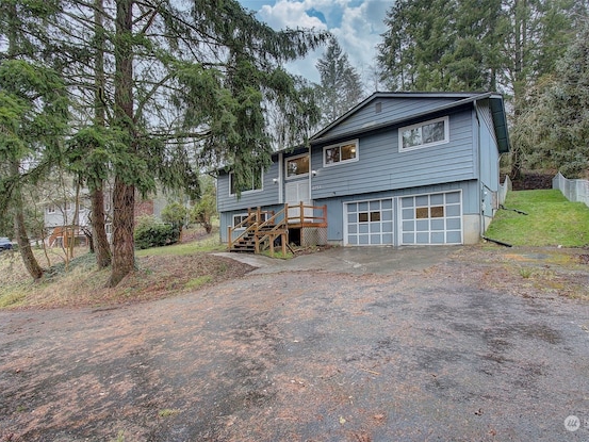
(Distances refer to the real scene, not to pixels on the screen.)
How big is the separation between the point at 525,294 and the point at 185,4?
9.77 meters

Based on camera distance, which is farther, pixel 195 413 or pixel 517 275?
pixel 517 275

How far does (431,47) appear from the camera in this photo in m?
22.0

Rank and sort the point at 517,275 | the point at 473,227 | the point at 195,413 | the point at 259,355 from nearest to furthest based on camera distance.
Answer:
the point at 195,413
the point at 259,355
the point at 517,275
the point at 473,227

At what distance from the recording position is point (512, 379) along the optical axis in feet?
7.61

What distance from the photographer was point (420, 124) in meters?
10.9

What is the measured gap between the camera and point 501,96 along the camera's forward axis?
10.7 m

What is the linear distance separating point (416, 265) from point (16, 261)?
1667cm

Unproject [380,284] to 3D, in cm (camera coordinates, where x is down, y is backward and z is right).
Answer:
(129, -577, 175)

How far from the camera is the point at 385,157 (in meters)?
11.8

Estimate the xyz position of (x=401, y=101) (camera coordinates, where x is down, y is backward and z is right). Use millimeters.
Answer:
(-4828, -11535, 4329)

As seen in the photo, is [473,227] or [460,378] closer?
[460,378]

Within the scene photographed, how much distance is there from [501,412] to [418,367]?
0.73 meters

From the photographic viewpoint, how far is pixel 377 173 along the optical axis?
11.9 meters

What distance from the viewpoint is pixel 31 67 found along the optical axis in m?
5.15

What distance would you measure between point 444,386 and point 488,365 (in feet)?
1.98

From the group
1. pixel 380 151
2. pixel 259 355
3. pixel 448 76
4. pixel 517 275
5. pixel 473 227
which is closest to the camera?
pixel 259 355

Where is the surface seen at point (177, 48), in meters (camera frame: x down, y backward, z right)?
(-4.66, -7.85, -3.15)

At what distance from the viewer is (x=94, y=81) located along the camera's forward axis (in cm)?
731

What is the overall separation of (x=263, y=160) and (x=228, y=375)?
20.2 ft

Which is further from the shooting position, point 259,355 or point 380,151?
point 380,151

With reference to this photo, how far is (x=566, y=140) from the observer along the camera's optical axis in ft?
49.8

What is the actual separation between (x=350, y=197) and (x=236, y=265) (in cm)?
613
